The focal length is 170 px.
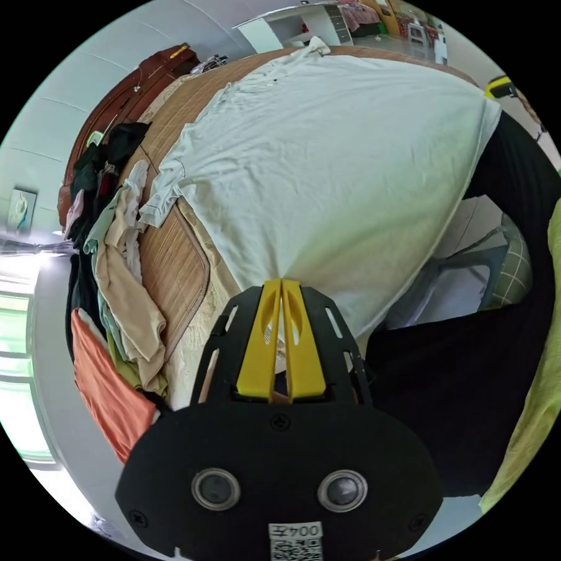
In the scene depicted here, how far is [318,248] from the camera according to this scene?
21.1cm

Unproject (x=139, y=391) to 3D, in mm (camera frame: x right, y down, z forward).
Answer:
(-351, 270, 291)

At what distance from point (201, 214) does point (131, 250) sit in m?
0.380

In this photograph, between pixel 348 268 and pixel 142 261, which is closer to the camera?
pixel 348 268

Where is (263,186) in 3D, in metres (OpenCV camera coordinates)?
(-0.030, -0.165, 0.282)

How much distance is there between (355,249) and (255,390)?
0.596ft

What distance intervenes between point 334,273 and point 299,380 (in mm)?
153

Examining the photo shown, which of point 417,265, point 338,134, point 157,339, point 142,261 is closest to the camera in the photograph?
point 417,265

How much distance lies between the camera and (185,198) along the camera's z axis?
36.8 centimetres

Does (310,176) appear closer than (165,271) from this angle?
Yes

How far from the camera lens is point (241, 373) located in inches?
2.53

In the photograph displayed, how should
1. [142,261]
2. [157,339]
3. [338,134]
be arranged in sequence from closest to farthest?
[338,134]
[157,339]
[142,261]

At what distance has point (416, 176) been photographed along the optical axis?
161 mm

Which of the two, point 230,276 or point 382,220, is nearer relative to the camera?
point 382,220

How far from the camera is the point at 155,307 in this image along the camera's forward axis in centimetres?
38.7

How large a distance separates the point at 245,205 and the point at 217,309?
18.3 centimetres

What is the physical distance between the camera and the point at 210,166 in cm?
36.1

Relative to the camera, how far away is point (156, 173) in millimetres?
519

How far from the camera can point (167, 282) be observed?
0.382 meters

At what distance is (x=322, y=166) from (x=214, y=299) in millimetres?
272

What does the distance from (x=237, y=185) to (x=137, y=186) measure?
22.13 inches

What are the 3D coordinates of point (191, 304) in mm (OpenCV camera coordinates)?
(-175, 45, 317)

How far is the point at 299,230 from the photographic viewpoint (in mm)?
231
